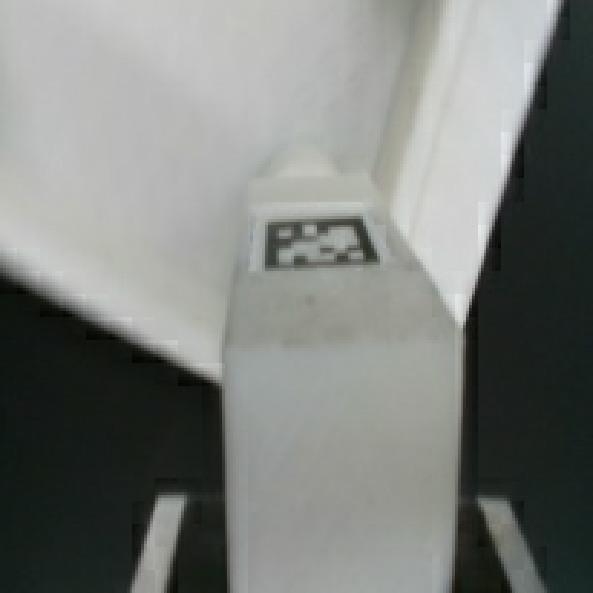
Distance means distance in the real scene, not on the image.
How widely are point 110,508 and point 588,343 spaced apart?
0.17 metres

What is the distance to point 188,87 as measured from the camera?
5.52 inches

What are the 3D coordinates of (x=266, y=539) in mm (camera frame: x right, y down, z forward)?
(-4, 18, 60)

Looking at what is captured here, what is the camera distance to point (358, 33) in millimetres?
141

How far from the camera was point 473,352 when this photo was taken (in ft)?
0.53

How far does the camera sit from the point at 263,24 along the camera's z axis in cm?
13.9

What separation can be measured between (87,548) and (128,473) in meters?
0.02

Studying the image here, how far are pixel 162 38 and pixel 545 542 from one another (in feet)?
0.56

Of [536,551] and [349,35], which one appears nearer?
[349,35]

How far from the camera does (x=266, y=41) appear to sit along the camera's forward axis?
0.458 ft

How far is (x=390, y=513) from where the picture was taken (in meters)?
0.06

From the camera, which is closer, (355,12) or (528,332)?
(355,12)

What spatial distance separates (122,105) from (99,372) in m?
0.05

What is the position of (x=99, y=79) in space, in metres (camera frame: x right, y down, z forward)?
(-0.060, -0.037, 0.138)

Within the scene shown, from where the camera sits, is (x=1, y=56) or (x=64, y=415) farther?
(x=64, y=415)

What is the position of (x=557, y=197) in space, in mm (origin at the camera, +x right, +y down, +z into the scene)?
(88, -19, 154)

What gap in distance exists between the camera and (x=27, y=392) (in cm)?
15.5

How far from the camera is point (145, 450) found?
0.526 ft

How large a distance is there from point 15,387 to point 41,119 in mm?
52

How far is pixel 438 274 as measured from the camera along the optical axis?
126 millimetres
